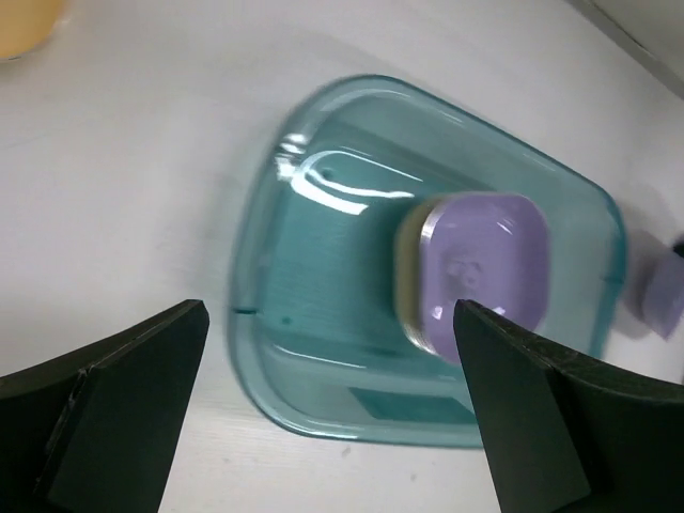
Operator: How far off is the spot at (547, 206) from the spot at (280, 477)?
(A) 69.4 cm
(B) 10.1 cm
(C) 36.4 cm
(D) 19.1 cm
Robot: (C) 36.4 cm
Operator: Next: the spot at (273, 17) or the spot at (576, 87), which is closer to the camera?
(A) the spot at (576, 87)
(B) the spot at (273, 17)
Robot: (B) the spot at (273, 17)
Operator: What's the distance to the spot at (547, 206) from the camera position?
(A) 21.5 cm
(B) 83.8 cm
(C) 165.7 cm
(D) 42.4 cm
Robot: (D) 42.4 cm
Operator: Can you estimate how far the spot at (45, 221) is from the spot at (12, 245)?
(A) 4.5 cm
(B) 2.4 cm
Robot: (B) 2.4 cm
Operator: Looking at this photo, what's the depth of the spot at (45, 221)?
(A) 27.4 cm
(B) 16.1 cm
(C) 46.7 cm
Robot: (A) 27.4 cm
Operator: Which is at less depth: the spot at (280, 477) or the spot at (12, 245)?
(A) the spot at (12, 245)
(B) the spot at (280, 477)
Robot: (A) the spot at (12, 245)
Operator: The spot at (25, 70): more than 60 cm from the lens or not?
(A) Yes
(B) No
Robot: (B) No
